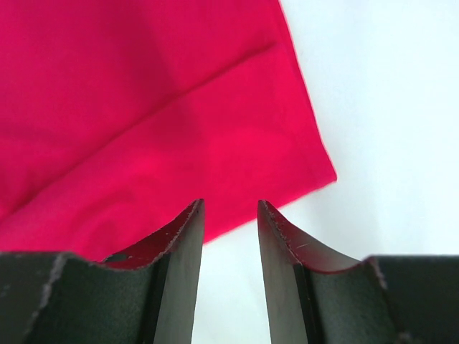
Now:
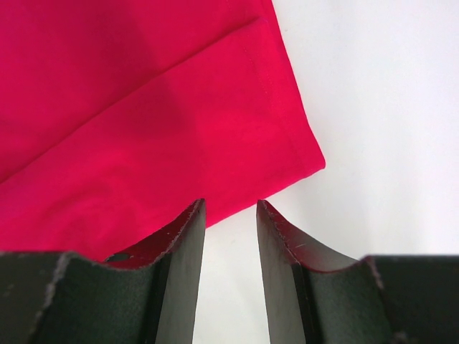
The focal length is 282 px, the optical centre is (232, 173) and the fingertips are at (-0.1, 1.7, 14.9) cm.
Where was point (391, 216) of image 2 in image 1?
[403, 224]
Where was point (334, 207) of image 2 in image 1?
[347, 217]
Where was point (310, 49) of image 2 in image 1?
[324, 70]
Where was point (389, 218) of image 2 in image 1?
[401, 226]
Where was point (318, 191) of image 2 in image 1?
[330, 202]
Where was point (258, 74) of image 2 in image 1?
[274, 95]
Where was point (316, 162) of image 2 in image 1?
[328, 175]
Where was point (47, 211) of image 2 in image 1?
[79, 215]
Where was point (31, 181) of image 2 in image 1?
[66, 189]
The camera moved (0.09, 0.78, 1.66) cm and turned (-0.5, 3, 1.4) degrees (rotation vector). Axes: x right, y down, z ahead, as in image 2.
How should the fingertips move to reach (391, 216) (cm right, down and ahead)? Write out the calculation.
In image 1: (403, 224)
Lens distortion: small
Without the rotation = (403, 224) rotated by (0.5, -3, -1.4) degrees = (384, 216)
Disparity in x = 384 - 391 = -7 px, too small to triangulate
Estimated depth: about 28.6 cm
Right of the camera: about 16.3 cm
Down from the camera: about 4.3 cm
Offset = (right, down, depth) - fingertips = (16.3, 4.3, 28.6) - (-0.1, 1.7, 14.9) = (16.4, 2.6, 13.7) cm
Between the fingers? no
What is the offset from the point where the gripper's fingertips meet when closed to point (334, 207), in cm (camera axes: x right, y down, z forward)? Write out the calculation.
In image 1: (347, 217)
Lens distortion: small
Without the rotation = (347, 217) rotated by (0.5, -3, -1.4) degrees = (331, 211)
Disparity in y = 211 - 207 = 4 px, too small to triangulate
Estimated depth: about 26.8 cm
Right of the camera = (x - centre x) * depth / focal length = (334 - 232) * 26.8 / 282 = 9.7 cm
Down from the camera = (y - centre y) * depth / focal length = (207 - 173) * 26.8 / 282 = 3.2 cm
Offset = (right, down, depth) - fingertips = (9.7, 3.2, 26.8) - (-0.1, 1.7, 14.9) = (9.8, 1.5, 11.9) cm
Between the fingers? no
